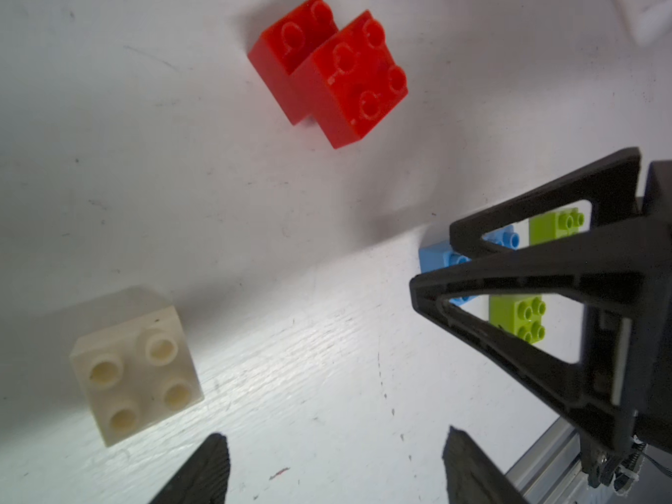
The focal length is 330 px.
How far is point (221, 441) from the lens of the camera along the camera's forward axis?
0.090m

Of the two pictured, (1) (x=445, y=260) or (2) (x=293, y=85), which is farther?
(1) (x=445, y=260)

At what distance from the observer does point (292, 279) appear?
6.04 inches

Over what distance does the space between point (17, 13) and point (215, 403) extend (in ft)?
0.460

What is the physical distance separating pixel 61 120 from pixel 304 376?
5.16 inches

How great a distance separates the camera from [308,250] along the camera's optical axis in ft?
0.513

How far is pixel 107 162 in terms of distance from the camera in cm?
11.7

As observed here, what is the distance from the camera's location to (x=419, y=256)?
0.191 meters

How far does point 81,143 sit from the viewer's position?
11.3cm

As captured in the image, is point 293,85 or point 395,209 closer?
point 293,85

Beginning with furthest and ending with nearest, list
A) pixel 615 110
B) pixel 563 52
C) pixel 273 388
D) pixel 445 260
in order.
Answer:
pixel 615 110 > pixel 563 52 > pixel 445 260 > pixel 273 388

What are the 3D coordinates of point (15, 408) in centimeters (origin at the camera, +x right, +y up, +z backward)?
(-10.4, -4.8, -10.8)

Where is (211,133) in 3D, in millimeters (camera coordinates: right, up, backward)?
(-49, 44, -133)

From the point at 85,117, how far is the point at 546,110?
277 mm

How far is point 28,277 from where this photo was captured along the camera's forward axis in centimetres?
10.8

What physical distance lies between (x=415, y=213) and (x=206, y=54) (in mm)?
121

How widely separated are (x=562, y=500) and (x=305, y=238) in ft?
1.127

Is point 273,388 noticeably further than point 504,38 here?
No

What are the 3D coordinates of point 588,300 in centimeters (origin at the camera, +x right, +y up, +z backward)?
(7.5, -1.4, -9.8)

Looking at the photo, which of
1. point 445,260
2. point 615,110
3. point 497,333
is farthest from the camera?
point 615,110

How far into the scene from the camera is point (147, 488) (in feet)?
0.423

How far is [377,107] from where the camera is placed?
0.122 metres
